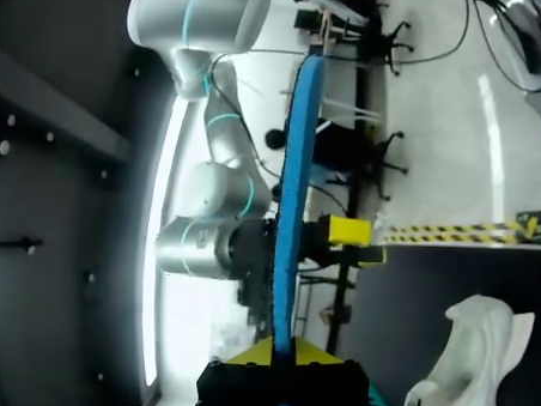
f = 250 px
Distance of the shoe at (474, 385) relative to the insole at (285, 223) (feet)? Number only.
0.9
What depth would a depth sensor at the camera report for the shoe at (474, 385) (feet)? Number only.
0.5
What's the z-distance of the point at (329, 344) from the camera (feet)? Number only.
9.6
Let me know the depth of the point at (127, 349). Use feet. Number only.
8.5
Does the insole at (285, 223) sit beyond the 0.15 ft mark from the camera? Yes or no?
yes
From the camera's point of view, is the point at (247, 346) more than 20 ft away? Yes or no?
no
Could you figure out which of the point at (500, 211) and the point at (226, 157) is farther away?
point at (500, 211)
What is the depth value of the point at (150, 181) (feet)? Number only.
9.4
